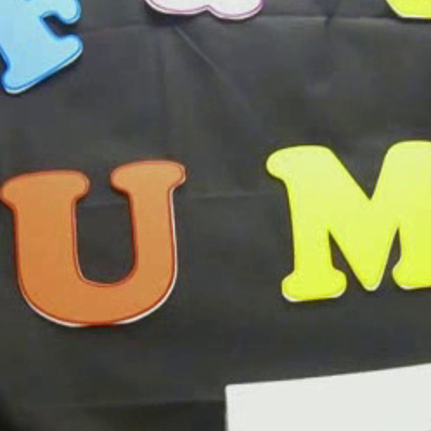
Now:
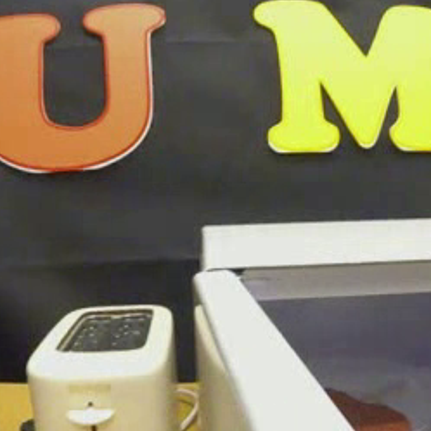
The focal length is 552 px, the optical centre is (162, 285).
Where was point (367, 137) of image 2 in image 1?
[372, 280]
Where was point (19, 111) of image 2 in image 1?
[56, 268]
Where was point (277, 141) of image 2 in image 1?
[291, 290]
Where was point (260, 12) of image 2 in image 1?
[272, 163]
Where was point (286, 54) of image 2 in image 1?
[297, 205]
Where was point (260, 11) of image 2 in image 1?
[272, 161]
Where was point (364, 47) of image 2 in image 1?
[368, 190]
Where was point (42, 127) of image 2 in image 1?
[77, 283]
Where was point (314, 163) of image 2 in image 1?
[324, 307]
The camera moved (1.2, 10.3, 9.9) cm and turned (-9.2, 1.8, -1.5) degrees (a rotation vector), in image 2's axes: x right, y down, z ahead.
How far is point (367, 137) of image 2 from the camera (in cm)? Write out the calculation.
In image 1: (372, 280)
Lens distortion: too large to triangulate
Depth by eye ~ 77.3 cm
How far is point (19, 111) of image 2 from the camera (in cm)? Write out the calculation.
In image 1: (56, 268)
Lens distortion: too large to triangulate
Depth by eye ~ 73.5 cm
